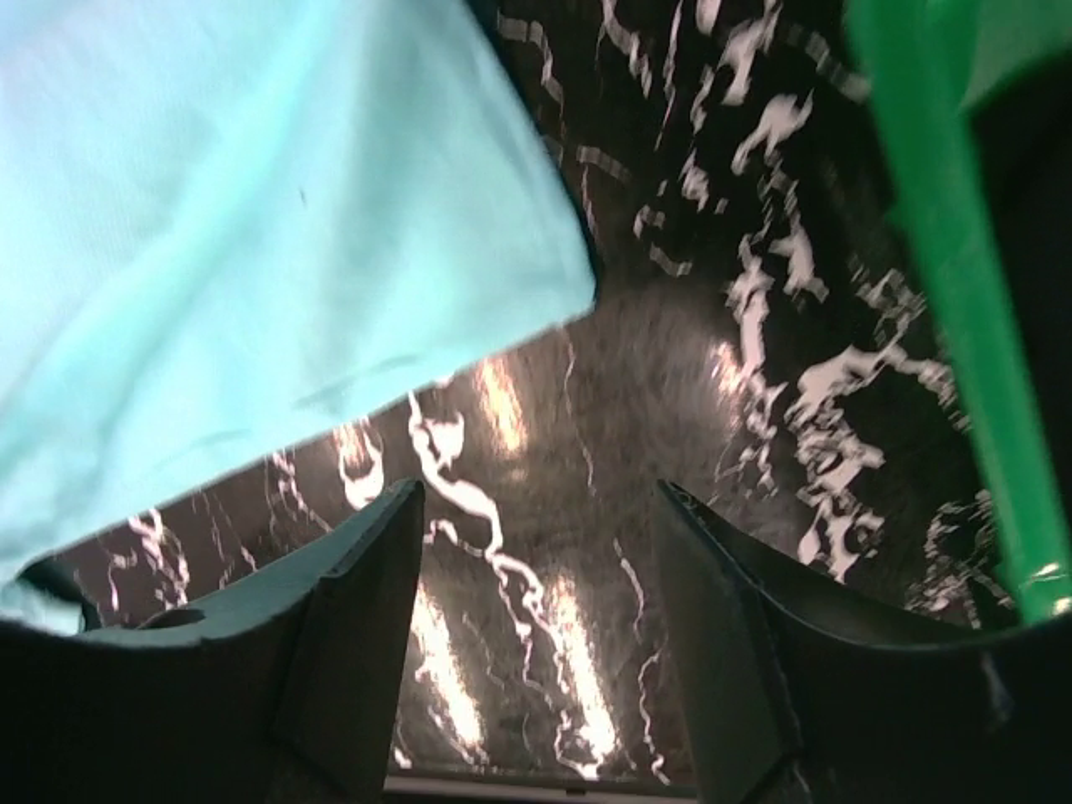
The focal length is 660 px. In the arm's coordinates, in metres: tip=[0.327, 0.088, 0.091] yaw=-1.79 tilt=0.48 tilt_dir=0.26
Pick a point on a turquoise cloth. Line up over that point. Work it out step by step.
Turquoise cloth: at (280, 210)
Going straight down, the gripper lands at: (595, 363)
Gap right in the image ≈ -0.109 m
Gap up in the image ≈ 0.047 m
Image right, in the arm's axes = (cos(yaw), sin(yaw)) = (cos(-1.79), sin(-1.79)) = (-0.217, -0.976)
Image up, in the arm's axes = (-sin(yaw), cos(yaw)) = (0.976, -0.217)
Move = gap right × image right + gap up × image up = -0.109 × (-0.217, -0.976) + 0.047 × (0.976, -0.217) = (0.070, 0.096) m
Target = tip + move = (0.327, 0.088) + (0.070, 0.096) = (0.397, 0.184) m
Length of the move = √(0.070² + 0.096²) = 0.119 m
Lined up before the move (within 0.02 m)? 0.119 ≥ 0.02, so no
